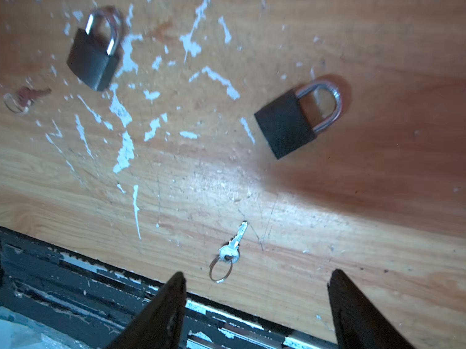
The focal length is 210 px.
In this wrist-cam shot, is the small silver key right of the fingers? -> No.
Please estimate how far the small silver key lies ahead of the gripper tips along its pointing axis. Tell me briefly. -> 6.0 cm in the pointing direction.
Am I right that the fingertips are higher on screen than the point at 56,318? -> Yes.
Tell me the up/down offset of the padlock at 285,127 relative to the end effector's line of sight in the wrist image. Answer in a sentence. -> I'd say 4.9 cm up.
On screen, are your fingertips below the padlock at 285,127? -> Yes.
